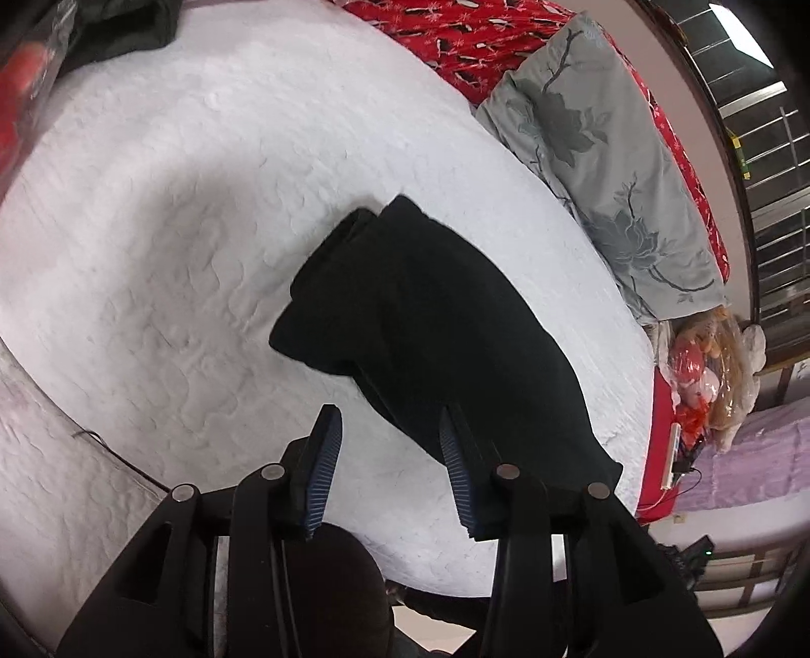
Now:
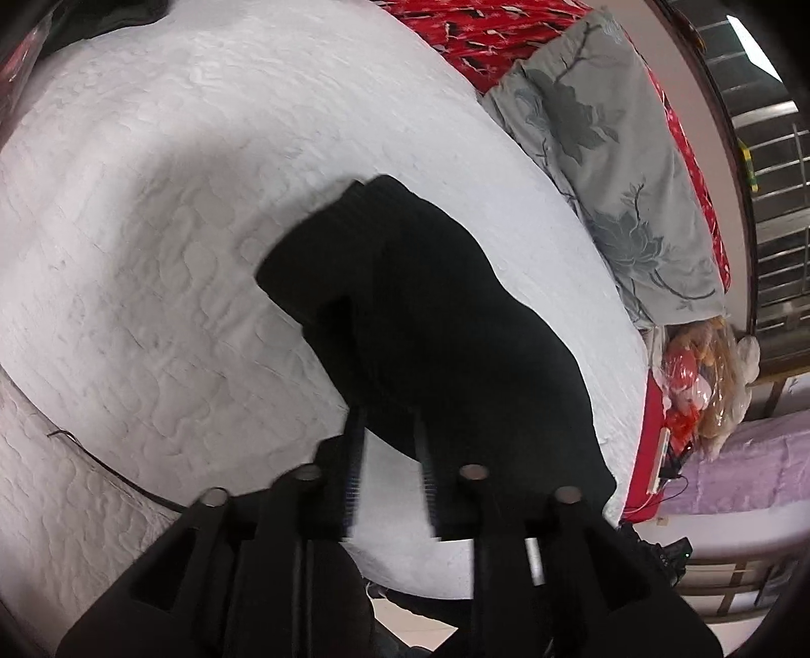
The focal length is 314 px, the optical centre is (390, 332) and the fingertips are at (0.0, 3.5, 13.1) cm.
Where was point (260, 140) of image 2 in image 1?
[276, 159]
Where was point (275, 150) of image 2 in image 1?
[290, 168]
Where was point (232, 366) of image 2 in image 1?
[259, 361]
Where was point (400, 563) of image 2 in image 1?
[419, 557]
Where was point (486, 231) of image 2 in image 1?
[485, 236]
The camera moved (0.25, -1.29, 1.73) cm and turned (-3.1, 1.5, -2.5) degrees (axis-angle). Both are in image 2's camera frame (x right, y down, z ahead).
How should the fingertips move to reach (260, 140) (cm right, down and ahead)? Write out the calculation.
Same point in image 1: (276, 159)
Lens distortion: too large to triangulate
Depth ~ 15.5 cm
Right of the camera ~ -8.0 cm
Down from the camera ~ -11.8 cm
Offset = (right, down, depth) - fingertips = (-8.0, -11.8, 15.5) - (0.0, 3.5, 13.1) = (-8.0, -15.3, 2.4) cm
Between the fingers? no
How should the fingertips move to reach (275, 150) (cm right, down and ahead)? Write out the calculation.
Same point in image 1: (290, 168)
Lens distortion: too large to triangulate
Depth ~ 16.0 cm
Right of the camera ~ -7.1 cm
Down from the camera ~ -11.2 cm
Offset = (right, down, depth) - fingertips = (-7.1, -11.2, 16.0) - (0.0, 3.5, 13.1) = (-7.1, -14.7, 2.9) cm
Between the fingers? no
